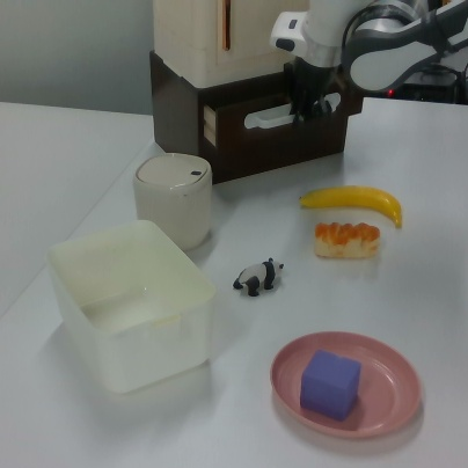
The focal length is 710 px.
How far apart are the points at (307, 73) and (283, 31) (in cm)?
8.4
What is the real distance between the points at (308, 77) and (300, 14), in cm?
10.2
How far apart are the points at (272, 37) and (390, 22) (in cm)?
21.0
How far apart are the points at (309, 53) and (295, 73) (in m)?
0.069
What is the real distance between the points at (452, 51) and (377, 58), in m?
0.099
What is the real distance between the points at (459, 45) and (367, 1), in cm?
16.6
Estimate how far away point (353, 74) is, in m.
1.051
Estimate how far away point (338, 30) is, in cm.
110.5
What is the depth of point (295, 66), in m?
1.222
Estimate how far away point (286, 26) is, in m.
1.172
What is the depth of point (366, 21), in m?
1.046
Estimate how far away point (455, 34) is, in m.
0.953
